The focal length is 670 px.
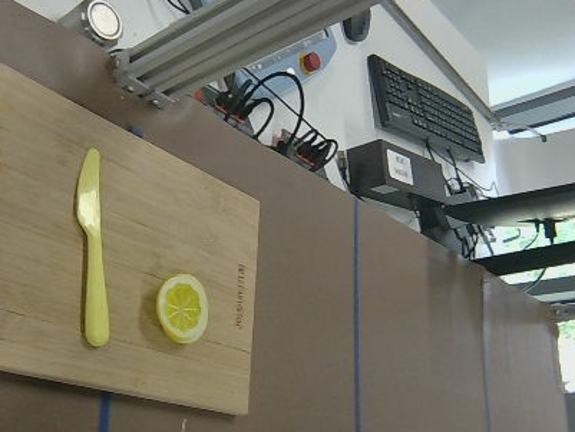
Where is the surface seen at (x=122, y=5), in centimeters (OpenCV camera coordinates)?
(-20.4, -26.1, 81.9)

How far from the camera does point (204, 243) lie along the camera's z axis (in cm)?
67.6

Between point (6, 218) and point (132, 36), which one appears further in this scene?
point (132, 36)

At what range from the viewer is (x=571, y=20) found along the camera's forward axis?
2.60 meters

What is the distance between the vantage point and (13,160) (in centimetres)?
52.1

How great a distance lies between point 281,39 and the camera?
1.894 feet

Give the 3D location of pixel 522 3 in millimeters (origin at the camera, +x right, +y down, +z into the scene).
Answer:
(838, -760, 2507)

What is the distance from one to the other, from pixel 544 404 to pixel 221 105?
927mm

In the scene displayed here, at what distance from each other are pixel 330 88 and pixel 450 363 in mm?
499

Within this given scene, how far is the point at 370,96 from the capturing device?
127.8 cm

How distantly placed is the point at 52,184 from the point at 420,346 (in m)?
0.66

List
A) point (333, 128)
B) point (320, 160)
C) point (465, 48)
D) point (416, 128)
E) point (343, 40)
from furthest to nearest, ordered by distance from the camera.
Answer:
1. point (465, 48)
2. point (416, 128)
3. point (343, 40)
4. point (333, 128)
5. point (320, 160)

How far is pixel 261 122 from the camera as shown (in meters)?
0.98

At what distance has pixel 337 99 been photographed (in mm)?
1179

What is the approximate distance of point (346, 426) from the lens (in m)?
0.83

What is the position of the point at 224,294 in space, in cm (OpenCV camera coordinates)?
(-6.5, 8.2, 68.5)

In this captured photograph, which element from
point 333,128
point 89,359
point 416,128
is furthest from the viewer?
point 416,128

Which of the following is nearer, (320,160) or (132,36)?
(132,36)

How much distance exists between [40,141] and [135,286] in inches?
5.96

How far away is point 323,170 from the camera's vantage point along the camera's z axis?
1.02 metres

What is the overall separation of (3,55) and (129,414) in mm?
329

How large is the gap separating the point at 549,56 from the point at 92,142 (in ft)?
8.55

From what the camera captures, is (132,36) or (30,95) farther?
(132,36)
